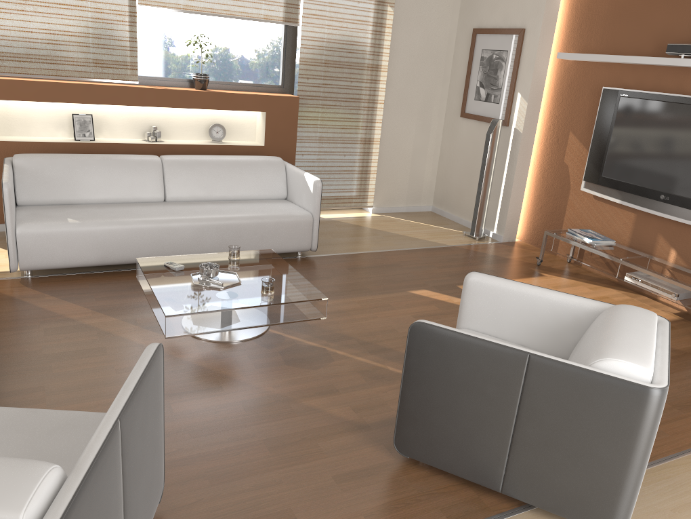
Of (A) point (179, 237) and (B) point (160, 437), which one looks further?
(A) point (179, 237)

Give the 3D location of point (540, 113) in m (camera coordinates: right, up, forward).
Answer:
(1.87, 1.39, 5.75)

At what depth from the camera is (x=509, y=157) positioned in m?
5.81

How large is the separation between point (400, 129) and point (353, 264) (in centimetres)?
218

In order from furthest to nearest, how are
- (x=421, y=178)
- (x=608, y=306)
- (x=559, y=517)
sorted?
1. (x=421, y=178)
2. (x=608, y=306)
3. (x=559, y=517)

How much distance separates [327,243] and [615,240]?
2.47 m

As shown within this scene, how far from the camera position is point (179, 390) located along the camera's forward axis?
2908 millimetres

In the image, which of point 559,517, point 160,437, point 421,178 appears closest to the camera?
point 160,437

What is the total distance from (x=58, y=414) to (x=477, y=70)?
5.31 m

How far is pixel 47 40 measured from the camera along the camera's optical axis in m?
4.71

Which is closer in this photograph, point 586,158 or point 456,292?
point 456,292

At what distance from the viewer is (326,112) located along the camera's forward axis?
19.6 feet

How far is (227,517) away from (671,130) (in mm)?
4162

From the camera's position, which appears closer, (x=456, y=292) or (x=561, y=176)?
(x=456, y=292)

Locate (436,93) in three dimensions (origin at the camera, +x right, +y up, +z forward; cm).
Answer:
(99, 179, 652)

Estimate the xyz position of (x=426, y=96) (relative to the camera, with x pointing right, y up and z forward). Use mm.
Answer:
(871, 1750, 6469)

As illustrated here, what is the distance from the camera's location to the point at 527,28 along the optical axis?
549cm

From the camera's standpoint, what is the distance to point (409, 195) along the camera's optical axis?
679 cm

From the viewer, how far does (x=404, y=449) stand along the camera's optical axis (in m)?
2.49

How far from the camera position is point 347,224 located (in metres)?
6.07

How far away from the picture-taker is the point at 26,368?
2.97m

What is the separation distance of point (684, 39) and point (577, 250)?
1811 mm

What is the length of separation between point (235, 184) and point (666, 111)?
3.42 meters
